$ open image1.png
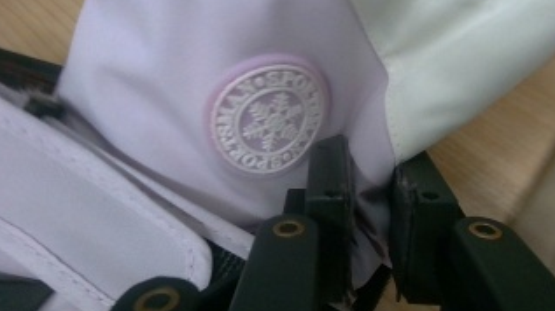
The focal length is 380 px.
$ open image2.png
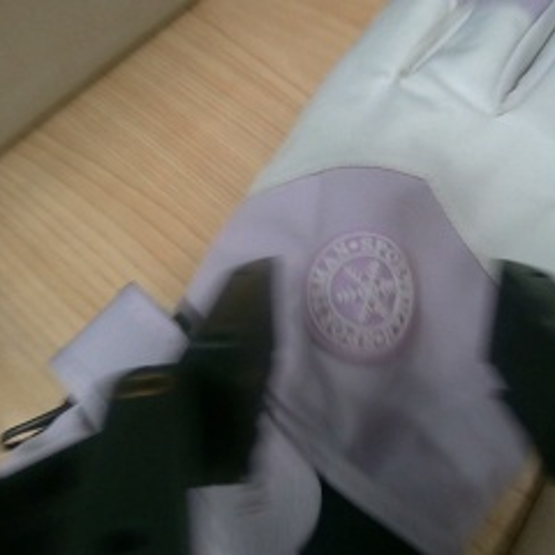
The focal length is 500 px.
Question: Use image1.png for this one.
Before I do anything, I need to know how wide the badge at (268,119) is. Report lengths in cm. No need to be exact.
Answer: 3

